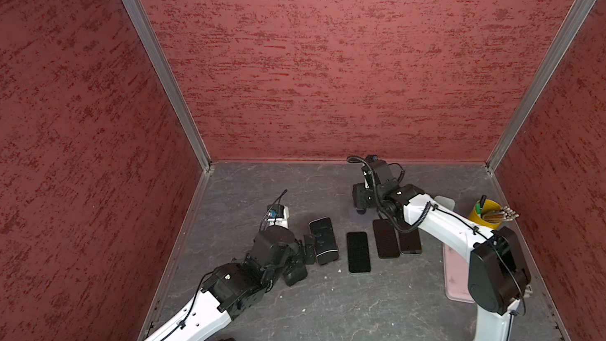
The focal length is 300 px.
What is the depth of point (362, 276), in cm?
92.8
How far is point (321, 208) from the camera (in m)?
1.099
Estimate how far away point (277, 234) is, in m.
0.556
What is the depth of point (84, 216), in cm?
67.0
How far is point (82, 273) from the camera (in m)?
0.667
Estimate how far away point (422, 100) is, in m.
1.032
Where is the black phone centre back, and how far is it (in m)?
(321, 232), 0.905 m
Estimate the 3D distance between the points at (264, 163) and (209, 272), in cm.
75.1
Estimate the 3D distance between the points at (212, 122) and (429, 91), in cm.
78.3
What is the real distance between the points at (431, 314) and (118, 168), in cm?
93.5
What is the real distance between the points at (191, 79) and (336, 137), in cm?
53.4
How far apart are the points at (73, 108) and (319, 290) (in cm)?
74.3
